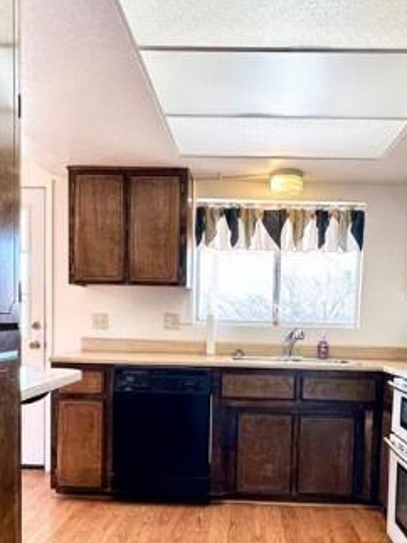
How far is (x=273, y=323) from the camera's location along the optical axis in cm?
380

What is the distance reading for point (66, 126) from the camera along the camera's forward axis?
2940mm

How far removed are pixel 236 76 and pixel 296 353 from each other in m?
2.05

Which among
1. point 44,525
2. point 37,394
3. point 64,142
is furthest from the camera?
point 64,142

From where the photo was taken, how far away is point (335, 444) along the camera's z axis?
120 inches

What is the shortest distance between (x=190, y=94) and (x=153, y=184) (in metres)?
1.10

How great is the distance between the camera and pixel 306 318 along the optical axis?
3.80m

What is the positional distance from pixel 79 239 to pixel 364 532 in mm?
2523

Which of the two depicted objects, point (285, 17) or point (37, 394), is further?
point (285, 17)

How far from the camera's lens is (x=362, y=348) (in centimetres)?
370

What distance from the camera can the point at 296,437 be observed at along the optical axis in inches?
121

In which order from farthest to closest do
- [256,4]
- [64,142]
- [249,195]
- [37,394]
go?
[249,195] > [64,142] > [256,4] > [37,394]

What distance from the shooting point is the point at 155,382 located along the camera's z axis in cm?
317

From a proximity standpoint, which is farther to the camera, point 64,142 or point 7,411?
point 64,142

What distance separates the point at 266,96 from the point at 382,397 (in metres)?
1.81

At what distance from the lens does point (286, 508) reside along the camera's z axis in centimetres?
300

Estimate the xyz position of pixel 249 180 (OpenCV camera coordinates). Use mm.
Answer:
(347, -607, 3895)

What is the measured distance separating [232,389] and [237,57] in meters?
1.84

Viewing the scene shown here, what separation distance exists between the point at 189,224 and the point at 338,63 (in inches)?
66.7

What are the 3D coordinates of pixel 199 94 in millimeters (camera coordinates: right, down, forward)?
(-7, -761, 2528)

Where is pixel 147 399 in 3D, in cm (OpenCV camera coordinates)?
(-34, 80, 314)

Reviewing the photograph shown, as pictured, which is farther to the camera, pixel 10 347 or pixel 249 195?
pixel 249 195

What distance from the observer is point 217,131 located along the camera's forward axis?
2950 mm
